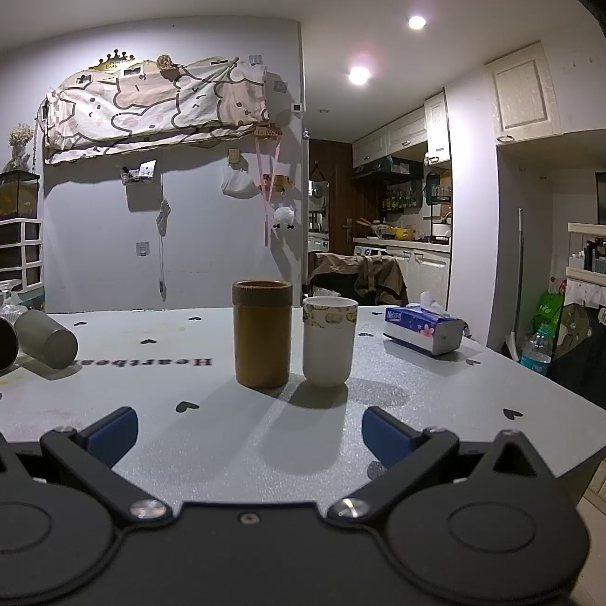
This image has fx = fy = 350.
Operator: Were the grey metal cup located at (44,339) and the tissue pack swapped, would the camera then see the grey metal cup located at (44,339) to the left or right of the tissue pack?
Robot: right
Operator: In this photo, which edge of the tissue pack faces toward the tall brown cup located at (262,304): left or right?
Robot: left
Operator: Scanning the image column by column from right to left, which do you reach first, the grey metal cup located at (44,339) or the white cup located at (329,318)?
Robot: the white cup
